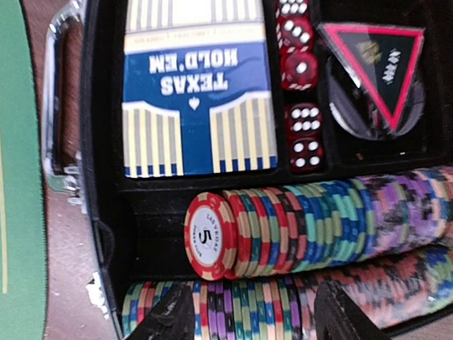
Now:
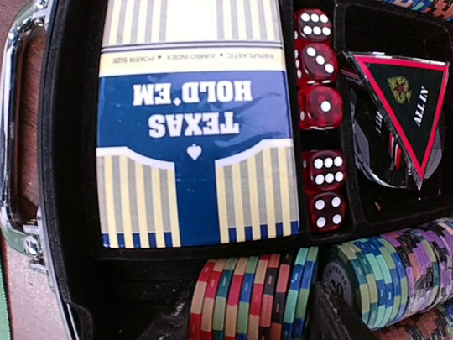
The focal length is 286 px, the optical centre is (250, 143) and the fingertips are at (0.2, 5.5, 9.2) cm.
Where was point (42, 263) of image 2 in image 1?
[78, 196]
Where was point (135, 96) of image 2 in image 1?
[151, 65]
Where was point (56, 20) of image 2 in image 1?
[90, 15]
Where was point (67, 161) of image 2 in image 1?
[101, 113]
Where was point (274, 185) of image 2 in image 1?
[255, 127]
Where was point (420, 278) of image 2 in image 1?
[388, 213]
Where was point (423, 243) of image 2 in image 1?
[393, 184]
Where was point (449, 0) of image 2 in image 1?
out of view
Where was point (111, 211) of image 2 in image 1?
[133, 149]
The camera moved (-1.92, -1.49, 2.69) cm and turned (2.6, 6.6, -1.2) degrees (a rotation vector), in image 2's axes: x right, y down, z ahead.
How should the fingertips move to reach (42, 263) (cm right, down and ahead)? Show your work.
Same point in image 1: (78, 196)
Lens distortion: too large to triangulate
Depth by eye ~ 7.7 cm
Right of the camera ~ -7.5 cm
Down from the camera ~ 4.3 cm
Offset = (right, down, depth) - fingertips = (-7.5, 4.3, 7.7) - (0.2, 5.5, 9.2) = (-7.7, -1.2, -1.5) cm
Is that point where the fingertips would close? no
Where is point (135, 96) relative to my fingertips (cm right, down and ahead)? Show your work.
Same point in image 1: (151, 65)
Lens distortion: too large to triangulate
Depth by eye ~ 8.6 cm
Right of the camera ~ -3.7 cm
Down from the camera ~ -1.5 cm
Offset = (right, down, depth) - fingertips = (-3.7, -1.5, 8.6) - (0.2, 5.5, 9.2) = (-3.9, -7.0, -0.6) cm
Is that point where the fingertips would close? no
